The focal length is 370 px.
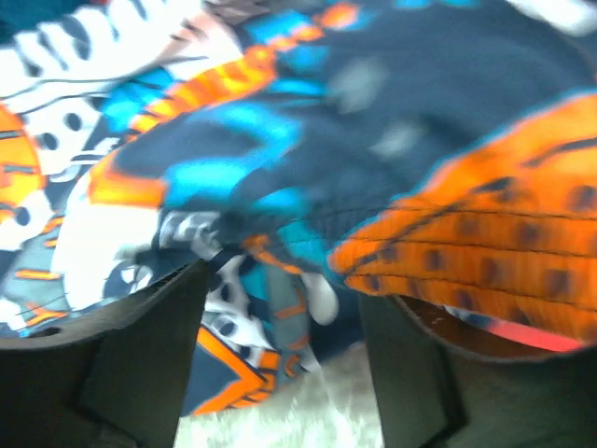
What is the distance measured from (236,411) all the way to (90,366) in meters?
0.190

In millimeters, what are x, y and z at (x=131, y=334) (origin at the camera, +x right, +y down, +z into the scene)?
(-38, 25, 83)

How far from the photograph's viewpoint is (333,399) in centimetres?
23.6

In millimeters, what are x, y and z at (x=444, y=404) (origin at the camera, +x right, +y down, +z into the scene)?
(26, 31, 63)

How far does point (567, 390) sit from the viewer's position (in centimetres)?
3.9

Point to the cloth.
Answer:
(308, 159)

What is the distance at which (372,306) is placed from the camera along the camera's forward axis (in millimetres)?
124

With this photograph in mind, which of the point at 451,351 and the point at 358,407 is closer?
the point at 451,351

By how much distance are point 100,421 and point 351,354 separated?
0.188 m

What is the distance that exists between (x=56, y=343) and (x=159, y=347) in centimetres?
3.7

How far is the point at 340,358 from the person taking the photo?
23.7 centimetres

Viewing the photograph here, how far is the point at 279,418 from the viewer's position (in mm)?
234

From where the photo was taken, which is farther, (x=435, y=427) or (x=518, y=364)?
(x=435, y=427)

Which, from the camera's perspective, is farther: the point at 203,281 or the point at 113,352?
the point at 203,281

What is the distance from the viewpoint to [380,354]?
0.368 ft

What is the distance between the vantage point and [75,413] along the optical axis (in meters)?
0.065

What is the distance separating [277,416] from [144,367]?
171 millimetres

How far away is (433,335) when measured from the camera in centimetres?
7.6
